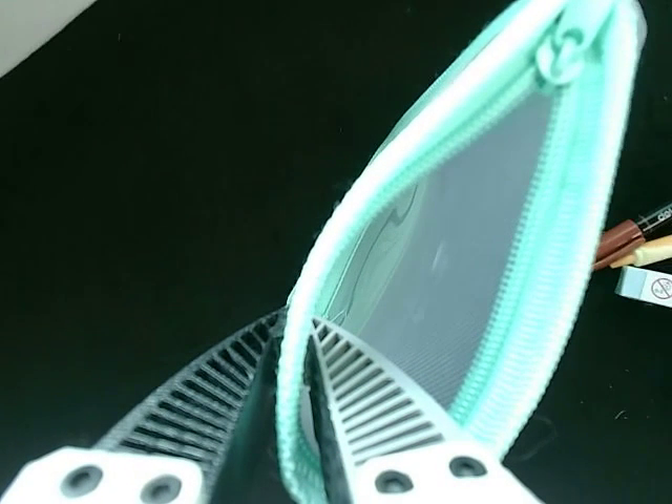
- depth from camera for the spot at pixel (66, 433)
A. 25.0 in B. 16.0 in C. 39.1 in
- B
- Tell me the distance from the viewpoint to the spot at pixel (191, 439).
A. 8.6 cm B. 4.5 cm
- A
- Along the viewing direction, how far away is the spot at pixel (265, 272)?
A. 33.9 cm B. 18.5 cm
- A
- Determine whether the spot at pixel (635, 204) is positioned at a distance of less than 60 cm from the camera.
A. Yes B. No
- A
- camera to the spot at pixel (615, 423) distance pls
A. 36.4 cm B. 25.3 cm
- B
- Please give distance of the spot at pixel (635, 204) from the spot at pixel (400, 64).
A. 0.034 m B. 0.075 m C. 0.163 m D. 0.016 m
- C
